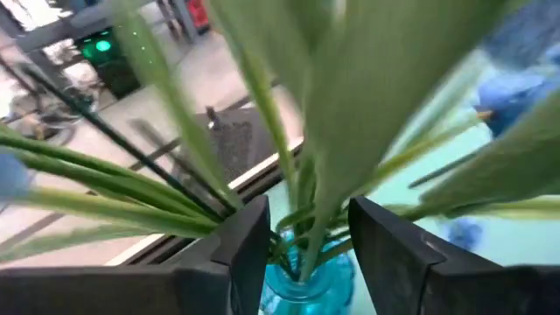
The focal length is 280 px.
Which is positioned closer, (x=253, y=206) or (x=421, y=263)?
(x=421, y=263)

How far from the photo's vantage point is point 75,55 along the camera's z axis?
2.138 m

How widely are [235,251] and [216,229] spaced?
1.5 centimetres

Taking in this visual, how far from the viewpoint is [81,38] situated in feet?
6.457

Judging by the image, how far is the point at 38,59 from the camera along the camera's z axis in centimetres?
205.4

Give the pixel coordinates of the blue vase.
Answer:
[308, 285]

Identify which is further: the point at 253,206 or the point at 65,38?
the point at 65,38

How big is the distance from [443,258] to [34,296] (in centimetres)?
7.1

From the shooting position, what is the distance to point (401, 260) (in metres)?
0.068

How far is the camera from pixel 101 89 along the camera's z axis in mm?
2324

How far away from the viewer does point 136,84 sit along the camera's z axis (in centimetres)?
225.1

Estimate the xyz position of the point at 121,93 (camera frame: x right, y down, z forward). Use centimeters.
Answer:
(-127.7, -52.9, 222.3)

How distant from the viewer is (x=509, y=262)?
235 millimetres

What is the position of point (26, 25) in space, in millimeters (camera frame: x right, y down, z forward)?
(-1817, -953, 1995)

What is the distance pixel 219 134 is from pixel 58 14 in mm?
2100

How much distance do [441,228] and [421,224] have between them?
1.7 centimetres

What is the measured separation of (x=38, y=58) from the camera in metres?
2.047
